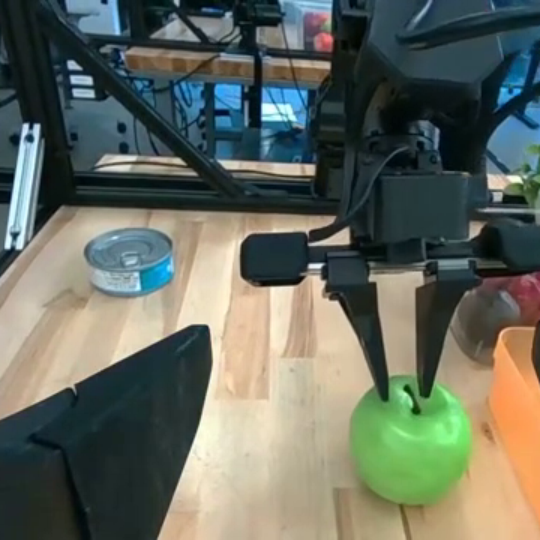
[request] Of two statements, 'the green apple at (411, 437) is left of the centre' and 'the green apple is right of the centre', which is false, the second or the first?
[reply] The first.
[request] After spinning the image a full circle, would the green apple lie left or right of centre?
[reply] Right.
